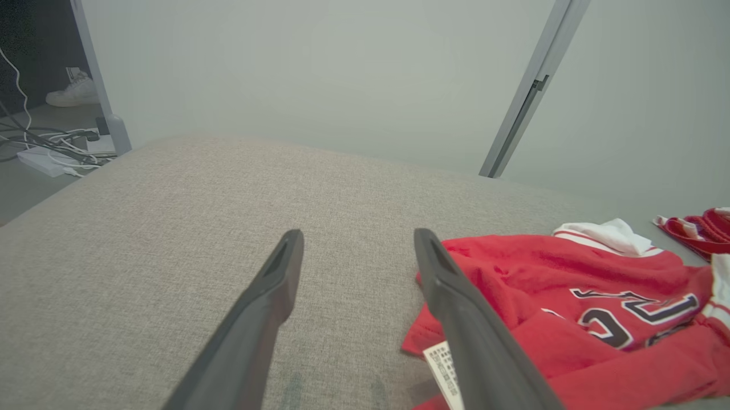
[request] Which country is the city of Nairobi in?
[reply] Nairobi is in Kenya.
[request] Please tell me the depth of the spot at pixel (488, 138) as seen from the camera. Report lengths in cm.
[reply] 68.5
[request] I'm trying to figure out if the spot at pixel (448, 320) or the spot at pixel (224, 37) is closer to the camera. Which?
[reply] spot at pixel (448, 320)
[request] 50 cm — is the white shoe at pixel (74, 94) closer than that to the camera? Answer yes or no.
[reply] No
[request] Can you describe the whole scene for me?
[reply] A gripper with two dark fingers reaches over a surface covered in beige-grey woven fabric, with pale panels standing behind it. On the right is a crumpled red garment with white trim and black-and-white lettering, and another bit of red and white cloth lies farther back. Beyond the surface on the left, white and dark cables and a white shoe are visible on the floor.
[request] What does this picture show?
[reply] It shows a two-fingered gripper above a fabric-covered surface with rumpled red and white clothing on it.
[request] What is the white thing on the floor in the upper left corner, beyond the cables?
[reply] It is a white shoe.
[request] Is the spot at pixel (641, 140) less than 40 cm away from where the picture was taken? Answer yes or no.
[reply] No
